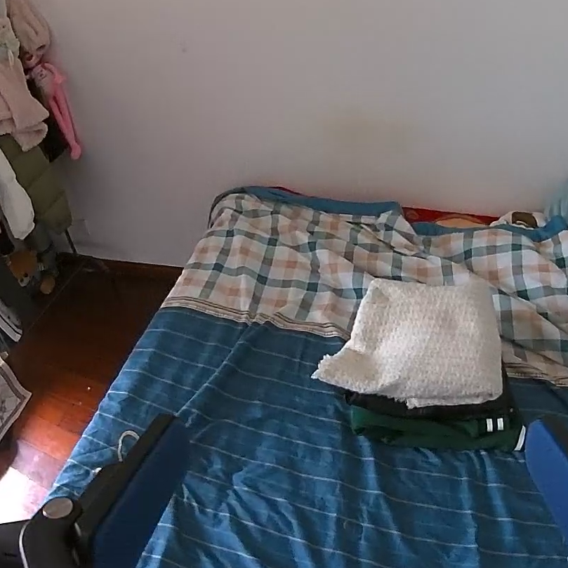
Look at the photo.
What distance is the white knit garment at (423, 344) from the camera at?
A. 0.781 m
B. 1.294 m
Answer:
A
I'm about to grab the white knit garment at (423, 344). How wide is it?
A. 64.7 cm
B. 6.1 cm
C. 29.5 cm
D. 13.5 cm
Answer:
C
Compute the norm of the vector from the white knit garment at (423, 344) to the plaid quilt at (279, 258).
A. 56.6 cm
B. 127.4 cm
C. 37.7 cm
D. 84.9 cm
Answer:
A
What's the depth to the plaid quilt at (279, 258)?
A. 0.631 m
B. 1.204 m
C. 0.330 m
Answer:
B
